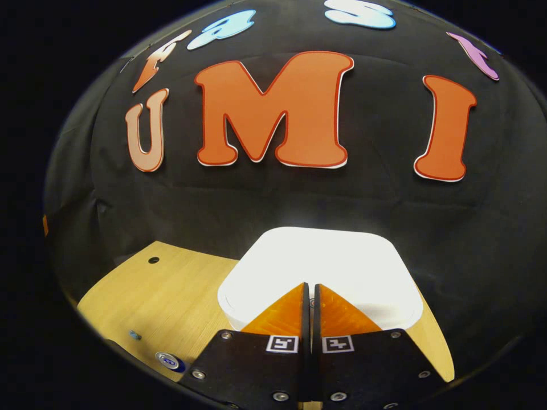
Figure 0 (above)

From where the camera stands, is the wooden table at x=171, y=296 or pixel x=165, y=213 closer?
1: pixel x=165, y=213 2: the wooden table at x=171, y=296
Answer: 2
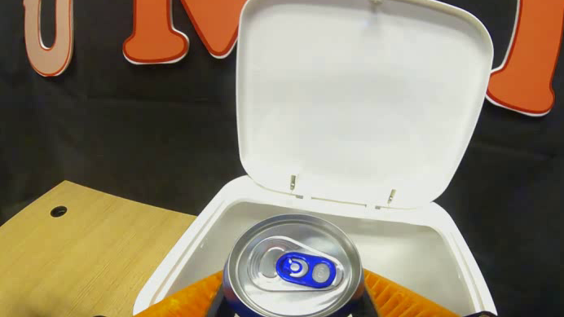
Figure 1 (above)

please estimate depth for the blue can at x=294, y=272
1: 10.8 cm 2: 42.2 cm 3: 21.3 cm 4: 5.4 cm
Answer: 1
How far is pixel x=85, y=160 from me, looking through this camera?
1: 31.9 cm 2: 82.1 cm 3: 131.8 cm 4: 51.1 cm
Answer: 4
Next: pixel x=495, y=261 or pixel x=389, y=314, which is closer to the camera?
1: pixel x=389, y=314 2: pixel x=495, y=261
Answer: 1
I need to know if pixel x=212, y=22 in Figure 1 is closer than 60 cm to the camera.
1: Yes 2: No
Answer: 1
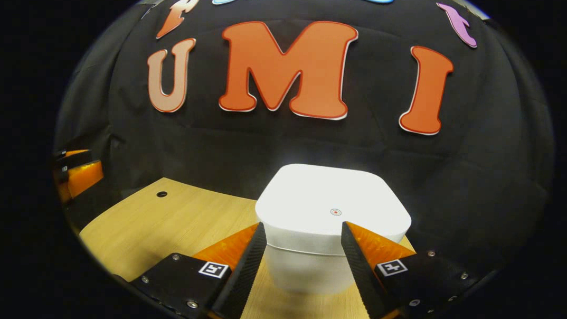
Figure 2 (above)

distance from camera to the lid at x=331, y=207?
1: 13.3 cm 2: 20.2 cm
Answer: 2
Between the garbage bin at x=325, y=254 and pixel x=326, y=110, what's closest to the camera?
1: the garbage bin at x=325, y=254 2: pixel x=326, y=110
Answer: 1
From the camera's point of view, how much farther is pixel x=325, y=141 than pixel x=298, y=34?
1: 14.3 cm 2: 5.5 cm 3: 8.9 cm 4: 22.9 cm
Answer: 1
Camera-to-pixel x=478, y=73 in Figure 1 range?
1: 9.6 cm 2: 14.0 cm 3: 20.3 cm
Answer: 2
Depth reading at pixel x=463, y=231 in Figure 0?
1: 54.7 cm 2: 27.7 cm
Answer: 2
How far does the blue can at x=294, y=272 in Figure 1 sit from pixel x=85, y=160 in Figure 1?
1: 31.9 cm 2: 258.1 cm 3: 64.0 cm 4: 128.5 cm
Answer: 3
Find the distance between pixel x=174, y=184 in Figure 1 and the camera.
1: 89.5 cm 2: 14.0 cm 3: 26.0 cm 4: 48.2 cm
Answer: 4
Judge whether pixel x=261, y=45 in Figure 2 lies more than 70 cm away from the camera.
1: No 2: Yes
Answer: 1
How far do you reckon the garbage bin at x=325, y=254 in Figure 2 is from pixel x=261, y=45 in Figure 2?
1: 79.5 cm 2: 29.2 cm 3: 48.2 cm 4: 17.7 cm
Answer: 3
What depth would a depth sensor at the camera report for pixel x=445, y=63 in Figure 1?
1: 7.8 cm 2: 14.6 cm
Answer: 2
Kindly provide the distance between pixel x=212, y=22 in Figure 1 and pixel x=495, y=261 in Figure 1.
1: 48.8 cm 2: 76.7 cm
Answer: 2
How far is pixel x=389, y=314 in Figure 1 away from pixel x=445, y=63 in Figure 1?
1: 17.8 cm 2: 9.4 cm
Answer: 1
